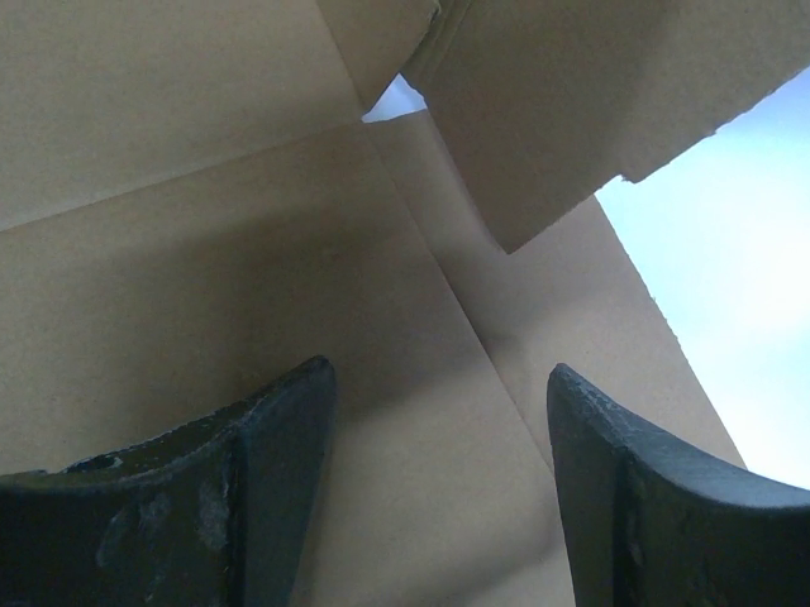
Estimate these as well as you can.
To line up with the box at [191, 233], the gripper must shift left.
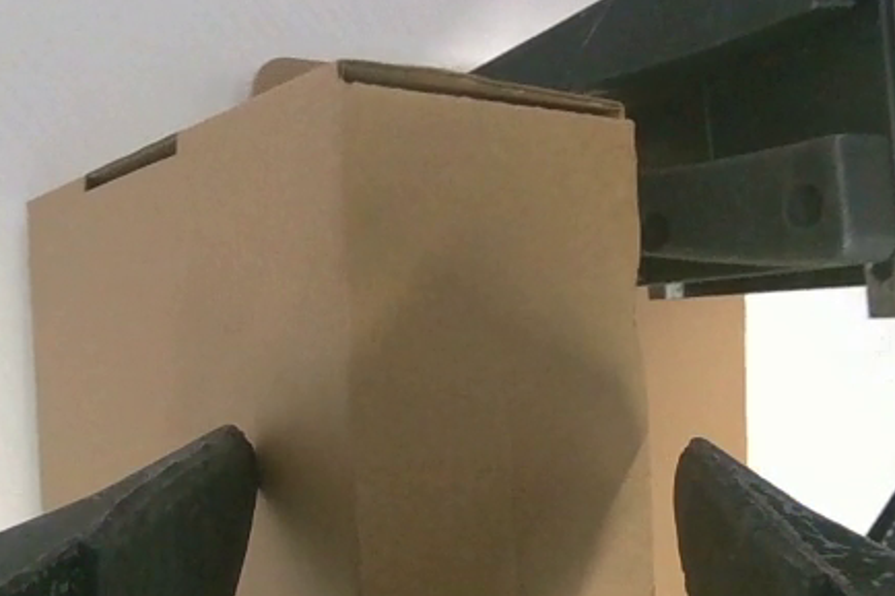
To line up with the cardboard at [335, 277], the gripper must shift left.
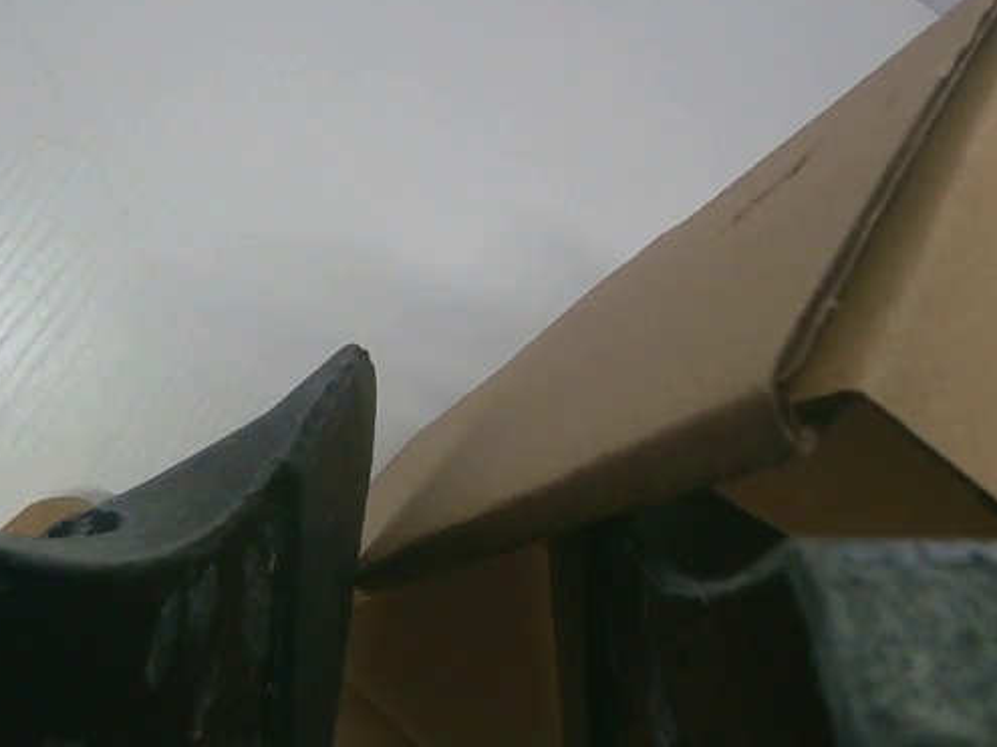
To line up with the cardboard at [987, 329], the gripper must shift right.
